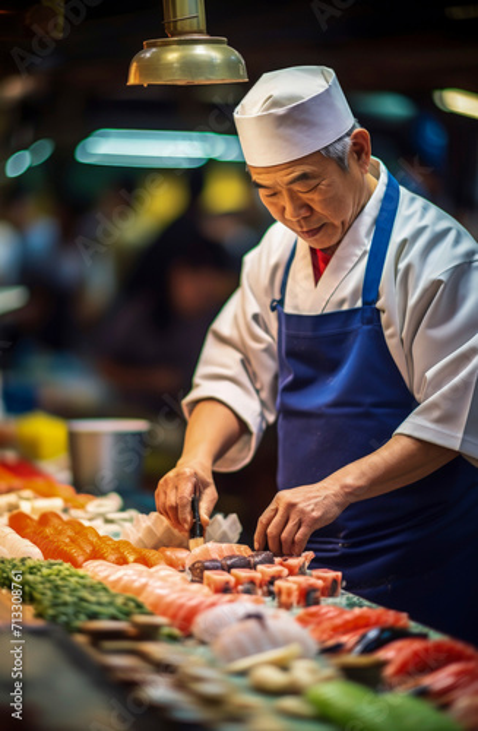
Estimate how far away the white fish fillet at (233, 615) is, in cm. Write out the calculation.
Endpoints: (192, 634), (264, 604)
Real size ≈ 15.8 cm
Size in the image = √((264 - 192)² + (634 - 604)²) = 78 px
Focal length ≈ 960 px
Depth = focal length × real size / size in the image = 960 × 15.8 / 78 = 194.5 cm
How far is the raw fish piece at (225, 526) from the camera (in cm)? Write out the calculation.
Endpoints: (205, 530), (242, 530)
Real size ≈ 11.4 cm
Size in the image = 242 - 205 = 37 px
Depth = focal length × real size / size in the image = 960 × 11.4 / 37 = 295.8 cm
